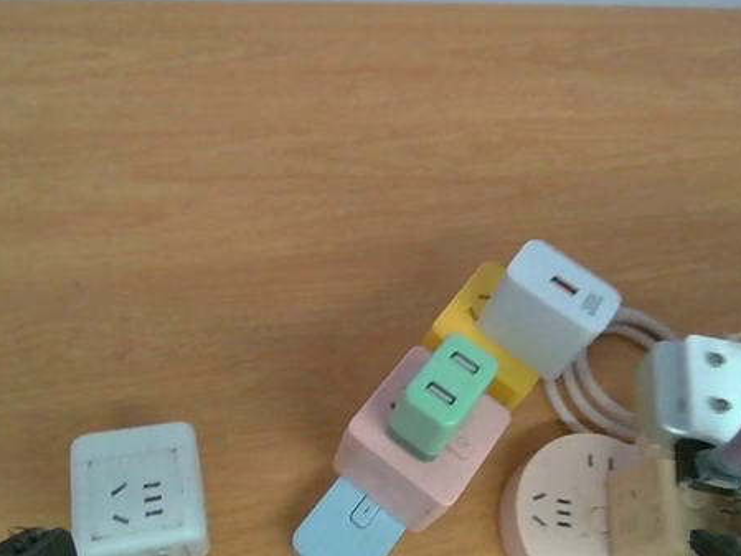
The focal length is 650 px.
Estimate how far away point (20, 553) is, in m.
0.08
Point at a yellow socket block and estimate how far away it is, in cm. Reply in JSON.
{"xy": [514, 381], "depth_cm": 31.9}
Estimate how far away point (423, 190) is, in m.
0.48
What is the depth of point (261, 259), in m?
0.43
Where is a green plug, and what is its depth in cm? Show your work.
Position in the image: (433, 409)
Opposite edges: (405, 446), (477, 346)
Size in pixels = √((477 - 405)² + (446 - 346)²) = 123 px
Actual size ≈ 5.3 cm
Distance from the camera = focal length · actual size / size in pixels = 650 · 5.3 / 123 = 28.0 cm
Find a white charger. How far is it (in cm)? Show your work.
Position in the image: (550, 307)
Opposite edges: (501, 277), (590, 340)
Size in pixels = √((590 - 501)² + (340 - 277)²) = 109 px
Actual size ≈ 4.8 cm
Distance from the camera = focal length · actual size / size in pixels = 650 · 4.8 / 109 = 28.6 cm
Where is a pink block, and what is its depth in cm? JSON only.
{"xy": [415, 489], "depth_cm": 28.9}
